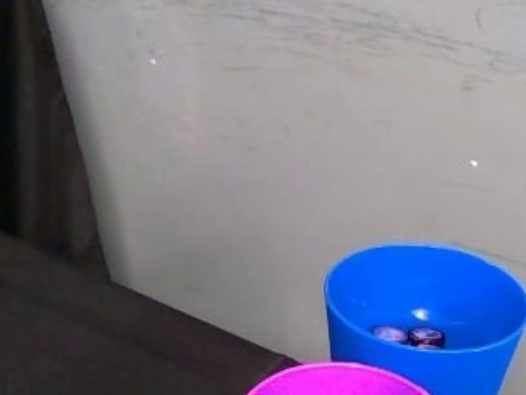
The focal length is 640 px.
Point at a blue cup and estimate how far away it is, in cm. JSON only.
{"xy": [405, 287], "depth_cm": 22.7}
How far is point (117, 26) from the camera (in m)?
0.773
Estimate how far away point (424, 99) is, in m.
0.583
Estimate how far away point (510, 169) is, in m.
0.566
